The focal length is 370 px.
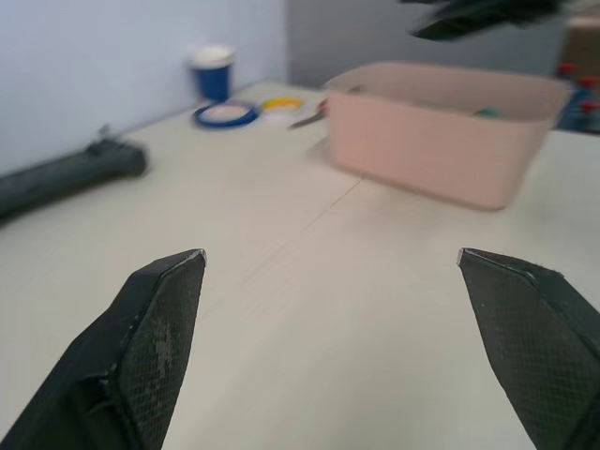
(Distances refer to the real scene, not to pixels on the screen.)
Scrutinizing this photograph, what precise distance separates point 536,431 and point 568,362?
1.9cm

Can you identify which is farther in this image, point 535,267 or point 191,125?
point 191,125

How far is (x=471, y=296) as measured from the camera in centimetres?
9.6

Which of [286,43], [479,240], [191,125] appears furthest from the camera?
[286,43]

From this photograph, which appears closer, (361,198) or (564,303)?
(564,303)

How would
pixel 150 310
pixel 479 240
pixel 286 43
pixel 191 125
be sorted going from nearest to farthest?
1. pixel 150 310
2. pixel 479 240
3. pixel 191 125
4. pixel 286 43

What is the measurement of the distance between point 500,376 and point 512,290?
2.2 centimetres

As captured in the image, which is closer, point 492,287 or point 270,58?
point 492,287

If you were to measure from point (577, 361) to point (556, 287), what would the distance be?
0.048 feet

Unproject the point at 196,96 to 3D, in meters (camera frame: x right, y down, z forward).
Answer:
(-0.213, -0.261, 0.757)

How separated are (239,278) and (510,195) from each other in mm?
282

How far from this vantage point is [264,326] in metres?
0.282

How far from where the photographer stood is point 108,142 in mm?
511

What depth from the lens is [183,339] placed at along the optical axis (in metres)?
0.082

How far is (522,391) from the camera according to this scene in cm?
7.4

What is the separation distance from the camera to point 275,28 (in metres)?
0.851

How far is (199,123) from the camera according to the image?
2.124 ft

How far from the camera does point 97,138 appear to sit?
2.057 feet

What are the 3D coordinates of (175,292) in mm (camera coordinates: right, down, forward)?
(-26, 14, 78)

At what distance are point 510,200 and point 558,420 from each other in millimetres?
365

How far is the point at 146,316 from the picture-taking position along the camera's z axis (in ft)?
0.209

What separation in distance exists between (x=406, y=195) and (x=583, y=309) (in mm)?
371

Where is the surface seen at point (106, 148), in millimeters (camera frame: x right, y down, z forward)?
(-263, -101, 498)
